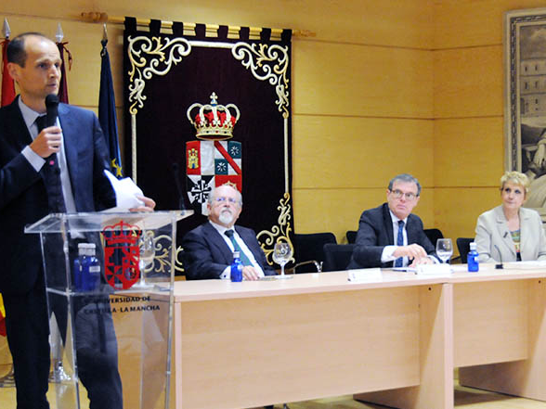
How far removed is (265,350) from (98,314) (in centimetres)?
152

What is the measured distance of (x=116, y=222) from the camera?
8.19 ft

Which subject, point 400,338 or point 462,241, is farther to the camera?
point 462,241

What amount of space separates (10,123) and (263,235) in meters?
3.89

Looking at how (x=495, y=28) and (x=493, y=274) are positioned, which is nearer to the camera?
(x=493, y=274)

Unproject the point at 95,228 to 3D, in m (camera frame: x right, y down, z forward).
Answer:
(-0.51, 0.07, 2.46)

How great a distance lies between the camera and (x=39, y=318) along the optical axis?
263 centimetres

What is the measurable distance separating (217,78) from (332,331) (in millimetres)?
2986

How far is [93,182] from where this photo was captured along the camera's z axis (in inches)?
111

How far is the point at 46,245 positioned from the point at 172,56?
4.03 meters

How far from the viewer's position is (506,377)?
4.70 meters

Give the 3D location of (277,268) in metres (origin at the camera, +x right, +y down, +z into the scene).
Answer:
(0.03, 0.52, 6.84)

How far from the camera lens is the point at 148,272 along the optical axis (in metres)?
2.54

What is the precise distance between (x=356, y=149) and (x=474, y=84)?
1.20m

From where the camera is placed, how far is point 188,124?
20.7ft

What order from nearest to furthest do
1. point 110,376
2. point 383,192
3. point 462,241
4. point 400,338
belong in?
point 110,376, point 400,338, point 462,241, point 383,192

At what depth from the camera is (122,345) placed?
8.17 feet

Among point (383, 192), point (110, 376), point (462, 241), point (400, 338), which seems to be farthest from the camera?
point (383, 192)

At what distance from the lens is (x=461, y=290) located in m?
4.35

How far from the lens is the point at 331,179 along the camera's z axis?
7052 millimetres

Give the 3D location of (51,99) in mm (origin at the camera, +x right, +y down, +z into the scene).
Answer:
(-665, -316, 2583)

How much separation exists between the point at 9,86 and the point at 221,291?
2.48m

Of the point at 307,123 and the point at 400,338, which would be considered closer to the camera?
the point at 400,338
